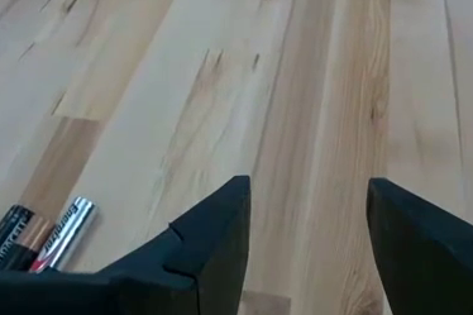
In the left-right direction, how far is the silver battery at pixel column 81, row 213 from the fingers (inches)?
4.3 inches to the left
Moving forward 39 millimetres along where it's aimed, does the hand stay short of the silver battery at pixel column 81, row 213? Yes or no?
yes
